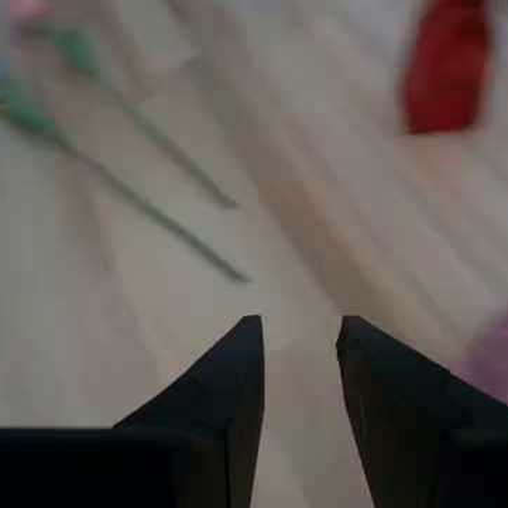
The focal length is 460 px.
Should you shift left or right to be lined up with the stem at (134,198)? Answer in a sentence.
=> To line up with the stem at (134,198), the gripper must shift left.
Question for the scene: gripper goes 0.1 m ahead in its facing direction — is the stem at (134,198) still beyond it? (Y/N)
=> Y
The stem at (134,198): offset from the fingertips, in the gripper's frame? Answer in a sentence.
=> The gripper should go 0.105 m left, 0.022 m down and 0.235 m forward.
